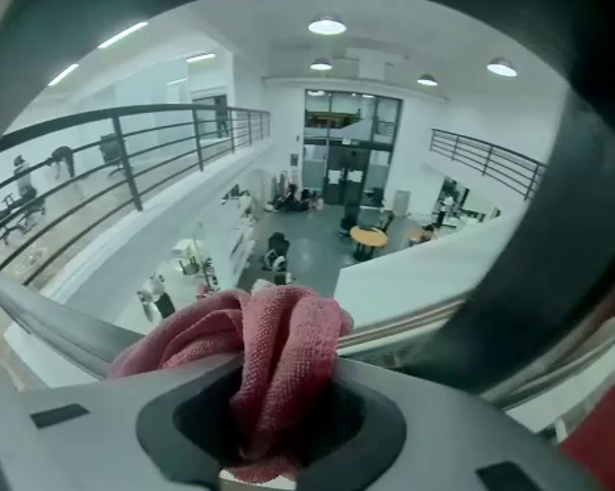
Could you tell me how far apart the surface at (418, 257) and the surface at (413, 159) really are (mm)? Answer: About 7108 mm.
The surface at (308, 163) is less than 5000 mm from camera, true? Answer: No.
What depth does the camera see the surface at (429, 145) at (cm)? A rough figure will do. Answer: About 691 cm.
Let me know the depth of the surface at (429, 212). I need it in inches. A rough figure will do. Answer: About 329 in.
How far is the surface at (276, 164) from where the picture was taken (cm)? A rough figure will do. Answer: About 747 cm.
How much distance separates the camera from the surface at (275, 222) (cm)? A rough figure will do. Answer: About 714 cm.
